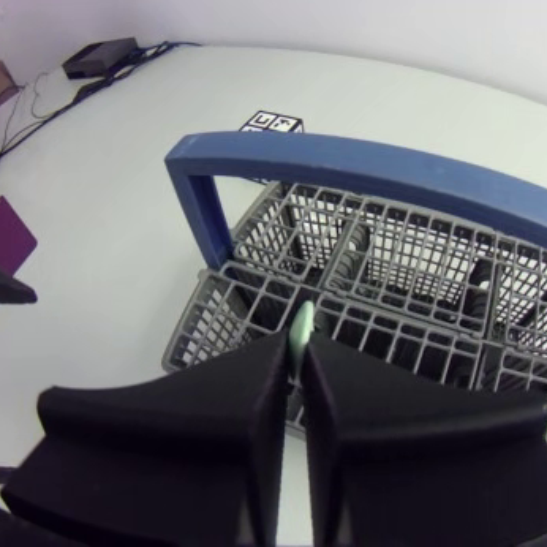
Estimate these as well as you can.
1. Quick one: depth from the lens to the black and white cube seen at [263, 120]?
The camera is separated from the black and white cube seen at [263, 120] by 0.389 metres.
